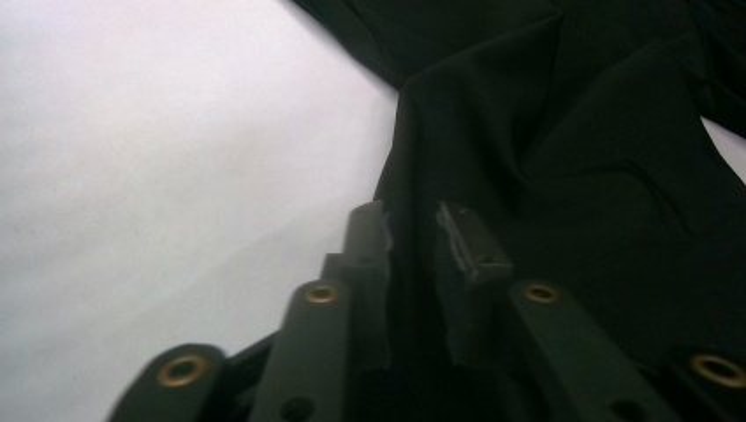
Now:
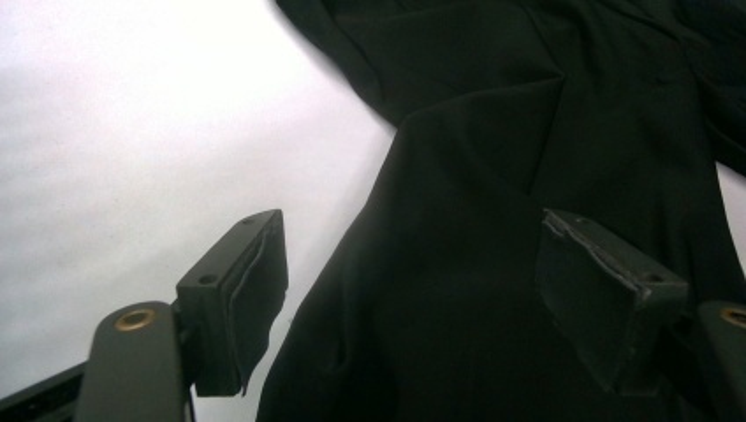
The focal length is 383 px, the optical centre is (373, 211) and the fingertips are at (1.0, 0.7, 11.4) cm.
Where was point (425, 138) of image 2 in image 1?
[428, 100]
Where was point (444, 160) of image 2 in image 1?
[449, 122]
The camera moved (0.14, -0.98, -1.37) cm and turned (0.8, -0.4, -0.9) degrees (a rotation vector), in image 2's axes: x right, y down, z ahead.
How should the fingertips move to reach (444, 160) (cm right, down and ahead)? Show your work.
Match in image 1: (449, 122)
Lens distortion: small
With the camera's turn undone = (449, 122) rotated by (-0.8, 0.4, 0.9) degrees = (453, 129)
Parallax in y = 129 - 160 = -31 px
Pixels from centre = 129 - 211 = -82 px
Depth = (focal length · move down - pixels from centre · move ahead) / parallax = (383 · (-0.98) - (-82) · (-1.37)) / (-31) = (-375.34 - 112.34) / (-31) = -487.68 / (-31) = 15.7 cm
Right of the camera = (x - centre x) · depth / focal length = (444 - 373) · 15.7 / 383 = 2.9 cm
Down from the camera = (y - centre y) · depth / focal length = (160 - 211) · 15.7 / 383 = -2.1 cm
Offset = (right, down, depth) - fingertips = (2.9, -2.1, 15.7) - (1.0, 0.7, 11.4) = (1.9, -2.8, 4.3) cm
Between the fingers? no
